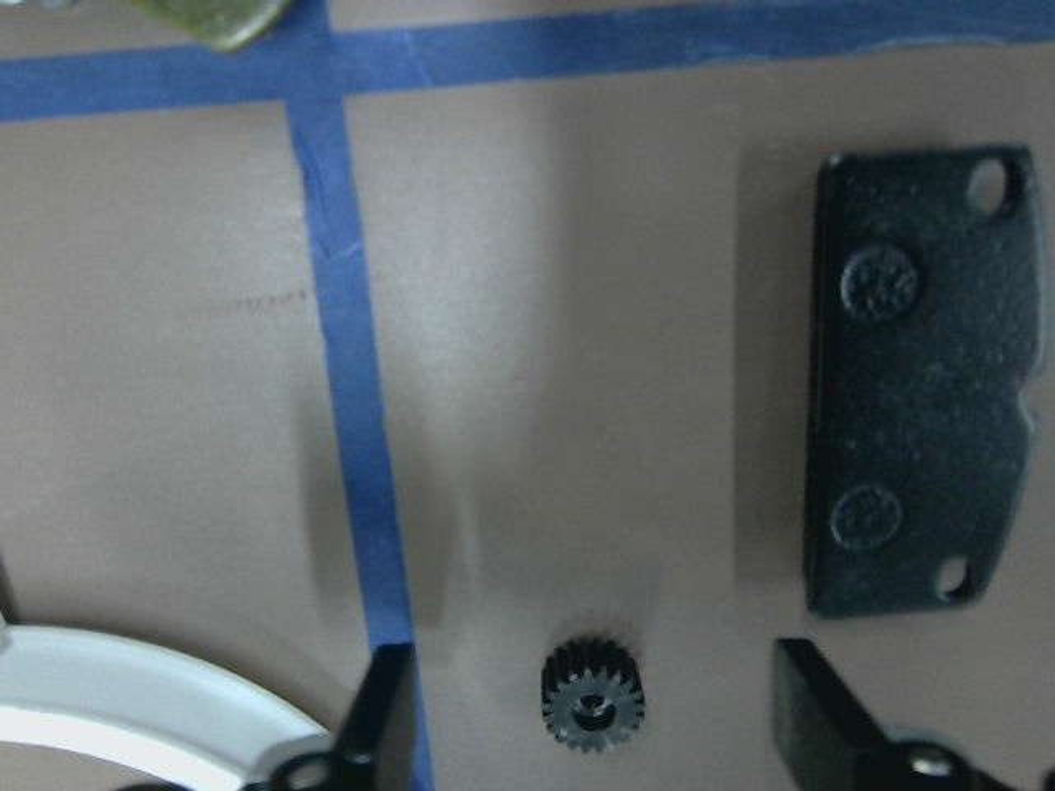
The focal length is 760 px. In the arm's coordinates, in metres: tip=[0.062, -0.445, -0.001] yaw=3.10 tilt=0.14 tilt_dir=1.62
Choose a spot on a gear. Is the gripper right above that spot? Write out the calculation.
Gear: pixel (594, 707)
Where the gripper would land: (591, 672)
Offset right in the image: about 0.001 m
Offset up in the image: about -0.008 m
Image right, in the arm's axes = (cos(yaw), sin(yaw)) = (cos(3.10), sin(3.10)) = (-0.999, 0.042)
Image up, in the arm's axes = (-sin(yaw), cos(yaw)) = (-0.042, -0.999)
Move = offset right * image right + offset up * image up = 0.001 * (-0.999, 0.042) + (-0.008) * (-0.042, -0.999) = (-0.001, 0.008) m
Goal = tip + move = (0.062, -0.445) + (-0.001, 0.008) = (0.061, -0.437) m
Length of the move = sqrt((-0.001)^2 + 0.008^2) = 0.008 m
Lined up (within 0.02 m)? 0.008 < 0.02, so yes
